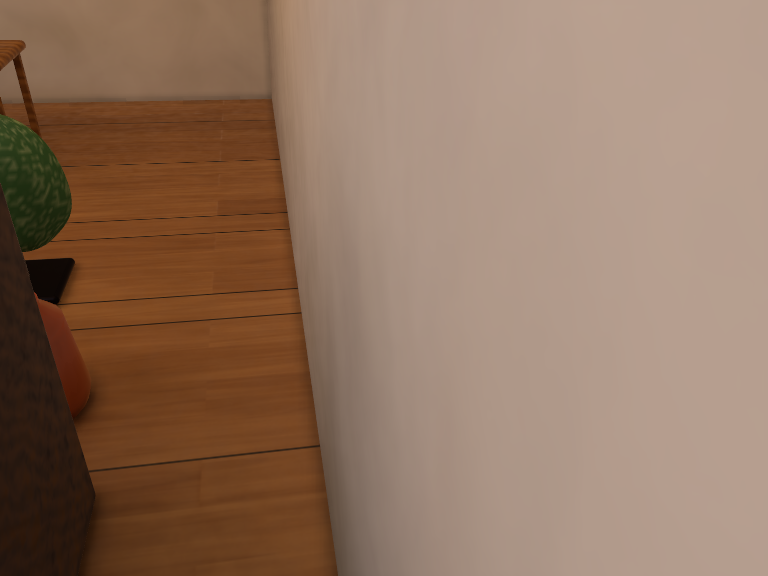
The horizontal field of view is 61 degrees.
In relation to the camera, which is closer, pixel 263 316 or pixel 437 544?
pixel 437 544

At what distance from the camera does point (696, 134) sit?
0.135 meters

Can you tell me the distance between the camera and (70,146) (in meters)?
2.875

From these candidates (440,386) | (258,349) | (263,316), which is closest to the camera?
(440,386)

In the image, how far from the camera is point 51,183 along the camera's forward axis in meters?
1.242

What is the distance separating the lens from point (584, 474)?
19.6 centimetres

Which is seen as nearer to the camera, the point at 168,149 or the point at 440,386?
the point at 440,386

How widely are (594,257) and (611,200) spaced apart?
0.018 meters

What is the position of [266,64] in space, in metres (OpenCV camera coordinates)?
(-0.624, -1.187, 3.454)

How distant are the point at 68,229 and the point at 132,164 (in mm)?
585

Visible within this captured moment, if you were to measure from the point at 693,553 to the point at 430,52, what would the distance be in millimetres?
263

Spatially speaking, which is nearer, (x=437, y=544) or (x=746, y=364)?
(x=746, y=364)

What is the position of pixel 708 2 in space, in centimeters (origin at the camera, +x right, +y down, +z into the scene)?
(6.4, -5.7, 12.9)

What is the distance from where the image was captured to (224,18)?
3.294 m

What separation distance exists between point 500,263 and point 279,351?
1.524m

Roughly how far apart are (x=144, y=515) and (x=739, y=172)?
1367mm

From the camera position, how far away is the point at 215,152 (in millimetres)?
2881

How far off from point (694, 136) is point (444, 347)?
221mm

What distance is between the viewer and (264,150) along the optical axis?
292.3cm

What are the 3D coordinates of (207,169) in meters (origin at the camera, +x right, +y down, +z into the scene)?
(-0.738, -0.496, 2.721)

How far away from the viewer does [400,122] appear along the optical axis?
41.3 centimetres

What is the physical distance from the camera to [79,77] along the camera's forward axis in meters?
3.320

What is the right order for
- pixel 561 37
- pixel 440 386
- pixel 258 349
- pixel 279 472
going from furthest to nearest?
pixel 258 349
pixel 279 472
pixel 440 386
pixel 561 37
